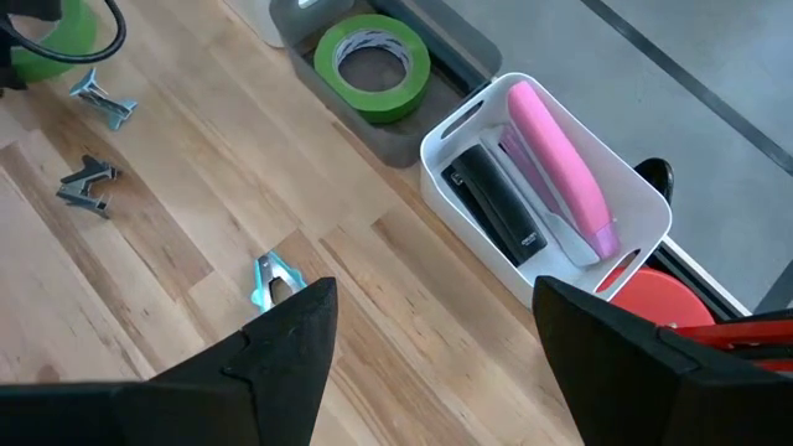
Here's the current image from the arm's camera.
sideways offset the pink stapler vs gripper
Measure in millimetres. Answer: Laterally, the pink stapler lies away from the gripper tips by 111 millimeters right.
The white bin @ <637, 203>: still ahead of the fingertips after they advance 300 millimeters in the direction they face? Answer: No
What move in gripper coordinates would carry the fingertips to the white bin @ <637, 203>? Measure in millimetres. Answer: The fingertips will meet the white bin @ <637, 203> after a gripper-frame move of 196 millimeters right, 52 millimeters down and 242 millimeters forward.
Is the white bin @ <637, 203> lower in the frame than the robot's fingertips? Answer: No.
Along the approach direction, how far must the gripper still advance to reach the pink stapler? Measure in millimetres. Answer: Depth-wise, along the approach, the pink stapler lies in front of the fingers by 261 millimeters.
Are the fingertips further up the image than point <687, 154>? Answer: No.
